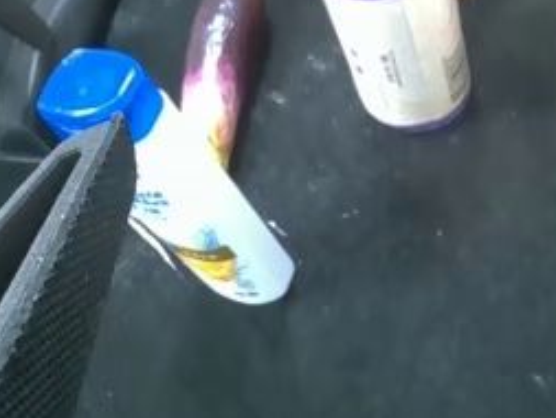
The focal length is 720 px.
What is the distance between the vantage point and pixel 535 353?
0.317m

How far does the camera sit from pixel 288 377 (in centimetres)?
35.7

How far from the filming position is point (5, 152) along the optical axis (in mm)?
515

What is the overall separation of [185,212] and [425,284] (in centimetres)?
12.6

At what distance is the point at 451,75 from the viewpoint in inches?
14.61

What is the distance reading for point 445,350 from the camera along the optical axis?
1.095 ft

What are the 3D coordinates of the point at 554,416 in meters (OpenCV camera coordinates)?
(0.119, 0.089, 0.301)

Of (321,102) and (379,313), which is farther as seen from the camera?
(321,102)

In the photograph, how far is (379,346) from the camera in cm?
34.7

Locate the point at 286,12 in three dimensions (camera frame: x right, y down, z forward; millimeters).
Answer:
(7, -137, 496)

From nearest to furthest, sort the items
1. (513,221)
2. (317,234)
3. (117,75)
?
(117,75) → (513,221) → (317,234)

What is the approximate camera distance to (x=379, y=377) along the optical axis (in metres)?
0.339

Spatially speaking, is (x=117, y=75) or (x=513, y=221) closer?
(x=117, y=75)

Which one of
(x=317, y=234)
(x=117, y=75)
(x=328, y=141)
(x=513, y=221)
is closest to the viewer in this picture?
(x=117, y=75)

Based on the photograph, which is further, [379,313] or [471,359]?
[379,313]

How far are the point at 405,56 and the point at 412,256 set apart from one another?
10.2 cm

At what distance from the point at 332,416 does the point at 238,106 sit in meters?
0.199

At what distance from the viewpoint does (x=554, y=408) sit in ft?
0.993

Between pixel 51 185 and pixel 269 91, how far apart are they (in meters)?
0.361

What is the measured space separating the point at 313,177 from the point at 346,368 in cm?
11.7

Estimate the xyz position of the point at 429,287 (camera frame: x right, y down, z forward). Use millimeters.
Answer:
(76, 39, 353)

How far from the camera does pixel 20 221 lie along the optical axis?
0.103 meters

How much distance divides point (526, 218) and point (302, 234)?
0.121 meters
